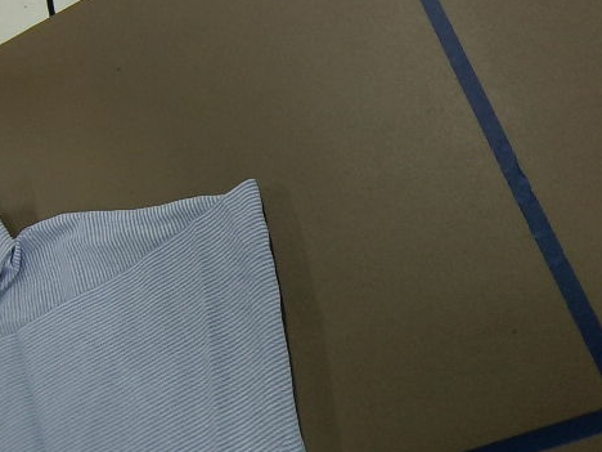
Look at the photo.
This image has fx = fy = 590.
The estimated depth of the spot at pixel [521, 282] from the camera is 31.5 cm.
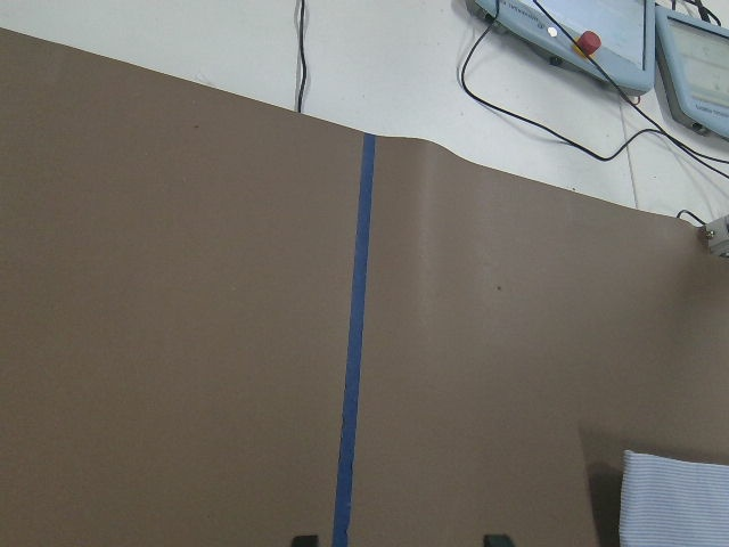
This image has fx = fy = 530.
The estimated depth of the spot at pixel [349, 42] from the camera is 61.4 cm.
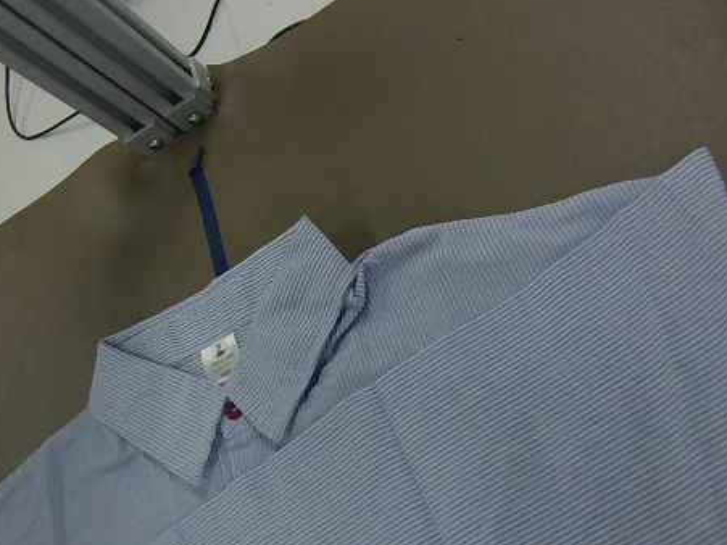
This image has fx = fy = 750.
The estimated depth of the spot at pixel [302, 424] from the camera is 39.4 cm.
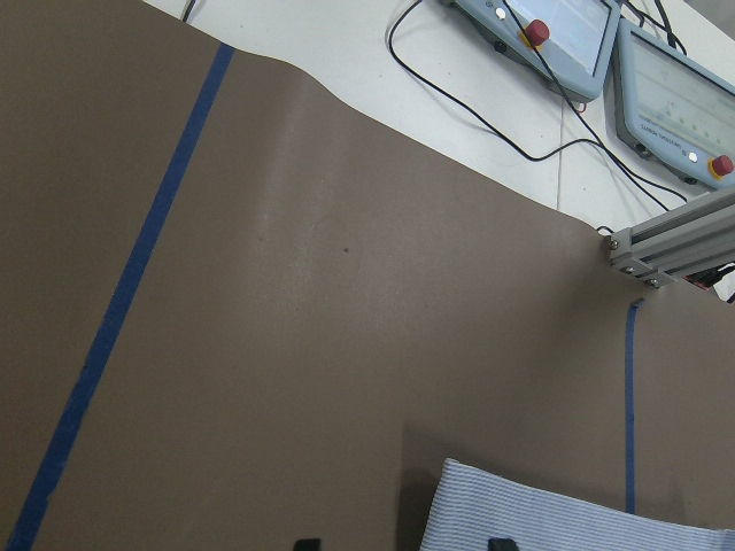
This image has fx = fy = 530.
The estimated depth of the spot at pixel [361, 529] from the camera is 31.5 cm.
